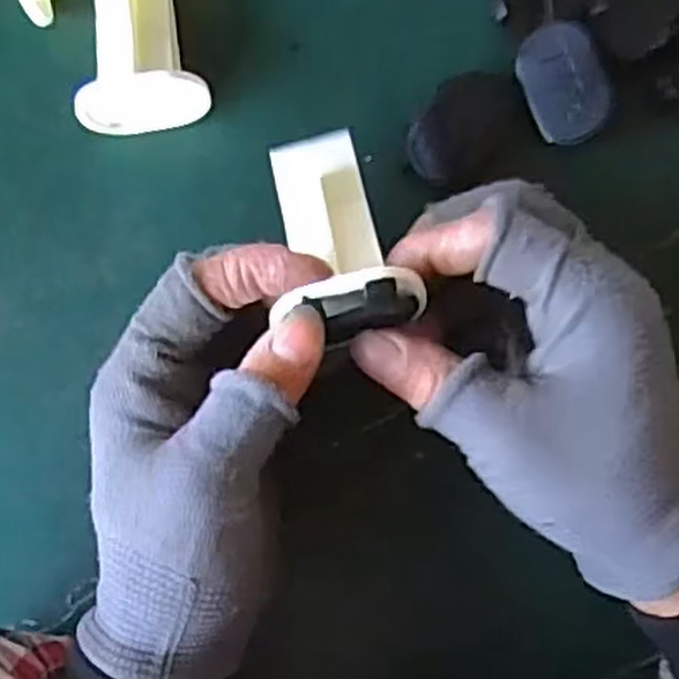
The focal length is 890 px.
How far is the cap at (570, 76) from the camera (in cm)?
32.5
